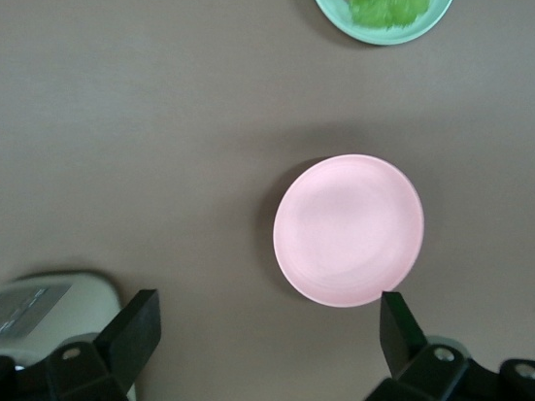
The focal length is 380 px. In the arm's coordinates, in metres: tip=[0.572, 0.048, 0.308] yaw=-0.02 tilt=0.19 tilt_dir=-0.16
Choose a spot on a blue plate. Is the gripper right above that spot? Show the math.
Blue plate: at (330, 0)
Where the gripper would land: (239, 194)
Offset right in the image ≈ 0.113 m
Offset up in the image ≈ 0.233 m
Image right, in the arm's axes = (cos(yaw), sin(yaw)) = (cos(-0.02), sin(-0.02)) = (1.000, -0.020)
Image up, in the arm's axes = (-sin(yaw), cos(yaw)) = (0.020, 1.000)
Move = offset right * image right + offset up * image up = 0.113 * (1.000, -0.020) + 0.233 * (0.020, 1.000) = (0.118, 0.231) m
Goal = tip + move = (0.572, 0.048) + (0.118, 0.231) = (0.690, 0.279) m
Length of the move = sqrt(0.118^2 + 0.231^2) = 0.259 m
Lined up (within 0.02 m)? 0.259 >= 0.02, so no
